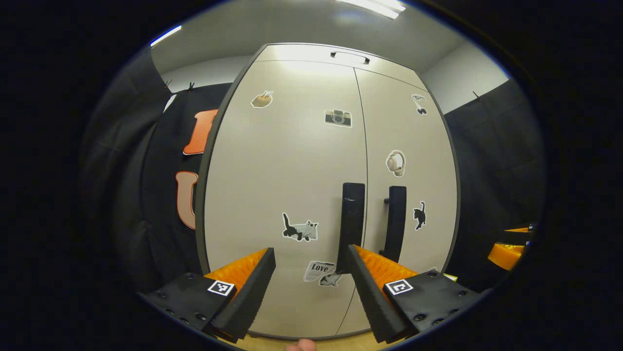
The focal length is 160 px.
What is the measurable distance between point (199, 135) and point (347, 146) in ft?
2.616

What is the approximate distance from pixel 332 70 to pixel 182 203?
0.861 metres

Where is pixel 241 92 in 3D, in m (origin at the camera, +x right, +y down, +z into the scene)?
(-0.140, -0.196, 0.248)

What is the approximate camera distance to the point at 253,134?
231mm

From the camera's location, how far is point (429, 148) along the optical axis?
0.250 metres

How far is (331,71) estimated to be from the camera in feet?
0.915

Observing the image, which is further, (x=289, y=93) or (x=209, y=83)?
(x=209, y=83)

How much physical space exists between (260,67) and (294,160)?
0.971 feet

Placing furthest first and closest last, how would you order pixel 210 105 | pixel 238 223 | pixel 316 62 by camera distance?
1. pixel 210 105
2. pixel 316 62
3. pixel 238 223

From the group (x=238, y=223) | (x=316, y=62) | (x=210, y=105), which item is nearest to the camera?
(x=238, y=223)

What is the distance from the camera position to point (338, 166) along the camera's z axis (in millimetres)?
229

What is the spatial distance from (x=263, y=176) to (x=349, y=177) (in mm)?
126

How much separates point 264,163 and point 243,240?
13.5 centimetres

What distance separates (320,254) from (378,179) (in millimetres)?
155

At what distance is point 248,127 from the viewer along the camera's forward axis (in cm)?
23.2

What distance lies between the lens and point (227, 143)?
224mm

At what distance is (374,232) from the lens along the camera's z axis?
8.16 inches

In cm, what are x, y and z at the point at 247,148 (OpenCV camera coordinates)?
(-10.0, -5.2, 22.5)

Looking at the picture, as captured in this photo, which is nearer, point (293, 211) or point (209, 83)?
point (293, 211)

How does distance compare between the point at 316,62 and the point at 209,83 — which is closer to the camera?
the point at 316,62

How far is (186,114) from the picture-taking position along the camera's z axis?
2.115 feet

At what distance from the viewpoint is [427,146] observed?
250 mm

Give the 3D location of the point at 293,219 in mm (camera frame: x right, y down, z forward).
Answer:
(-24, 65, 210)
